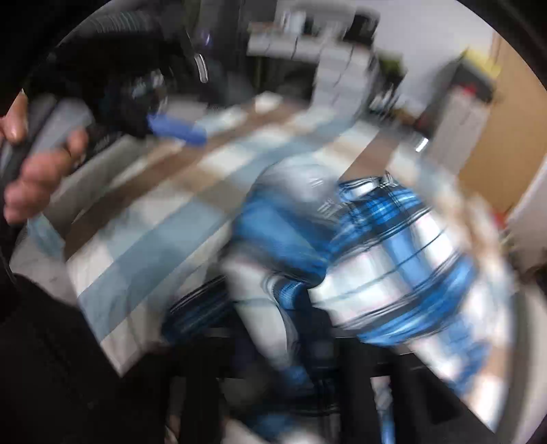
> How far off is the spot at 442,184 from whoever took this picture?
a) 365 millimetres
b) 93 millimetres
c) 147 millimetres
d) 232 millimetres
a
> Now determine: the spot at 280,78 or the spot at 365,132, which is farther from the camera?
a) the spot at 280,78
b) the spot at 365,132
a
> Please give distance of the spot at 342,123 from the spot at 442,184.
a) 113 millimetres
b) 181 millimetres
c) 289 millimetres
c
